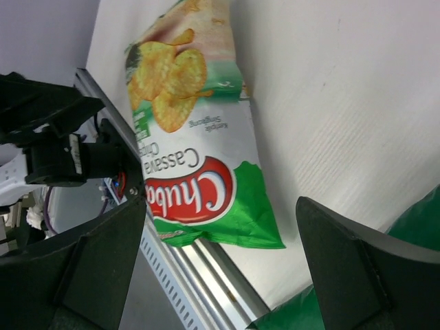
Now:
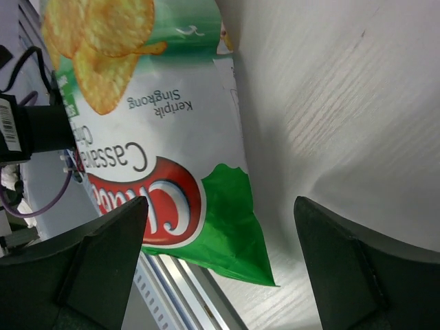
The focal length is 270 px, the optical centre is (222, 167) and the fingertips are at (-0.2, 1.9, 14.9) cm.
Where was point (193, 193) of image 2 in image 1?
[228, 179]
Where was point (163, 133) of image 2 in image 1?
[210, 141]
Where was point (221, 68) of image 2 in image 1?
[243, 106]
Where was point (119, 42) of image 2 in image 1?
[185, 90]
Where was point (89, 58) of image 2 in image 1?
[166, 99]
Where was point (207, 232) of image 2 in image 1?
[236, 205]
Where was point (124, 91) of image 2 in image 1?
[187, 117]
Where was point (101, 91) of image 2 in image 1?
[172, 118]
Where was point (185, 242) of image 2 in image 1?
[221, 215]
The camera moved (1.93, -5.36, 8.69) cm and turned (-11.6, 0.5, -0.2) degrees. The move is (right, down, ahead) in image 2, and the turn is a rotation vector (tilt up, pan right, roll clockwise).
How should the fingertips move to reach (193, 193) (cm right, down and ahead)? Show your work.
In image 1: (228, 179)
Lens distortion: small
Corrected for the turn = (228, 179) rotated by (11.6, -0.5, 0.2) degrees = (226, 124)
Parallax in y = 124 − 193 = -69 px
Pixels from centre = 124 − 167 = -43 px
Depth = (focal length × move down − pixels from centre × move ahead) ÷ parallax = (270 × (-5.36) − (-43) × 8.69) ÷ (-69) = (-1447.2 − (-373.67)) ÷ (-69) = -1073.53 ÷ (-69) = 15.6 cm
Right of the camera = (x − centre x) × depth ÷ focal length = (193 − 222) × 15.6 ÷ 270 = -1.7 cm
Down from the camera = (y − centre y) × depth ÷ focal length = (193 − 167) × 15.6 ÷ 270 = 1.5 cm
Offset = (right, down, depth) − fingertips = (-1.7, 1.5, 15.6) − (-0.2, 1.9, 14.9) = (-1.5, -0.4, 0.7) cm
Between the fingers? maybe
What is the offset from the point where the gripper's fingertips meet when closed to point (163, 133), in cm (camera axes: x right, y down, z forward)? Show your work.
In image 1: (210, 141)
Lens distortion: small
Corrected for the turn = (210, 141) rotated by (11.6, -0.5, 0.2) degrees = (207, 84)
Parallax in y = 84 − 133 = -49 px
Pixels from centre = 84 − 167 = -83 px
Depth = (focal length × move down − pixels from centre × move ahead) ÷ parallax = (270 × (-5.36) − (-83) × 8.69) ÷ (-49) = (-1447.2 − (-721.27)) ÷ (-49) = -725.93 ÷ (-49) = 14.8 cm
Right of the camera = (x − centre x) × depth ÷ focal length = (163 − 222) × 14.8 ÷ 270 = -3.2 cm
Down from the camera = (y − centre y) × depth ÷ focal length = (133 − 167) × 14.8 ÷ 270 = -1.9 cm
Offset = (right, down, depth) − fingertips = (-3.2, -1.9, 14.8) − (-0.2, 1.9, 14.9) = (-3.0, -3.8, -0.1) cm
Between the fingers? no
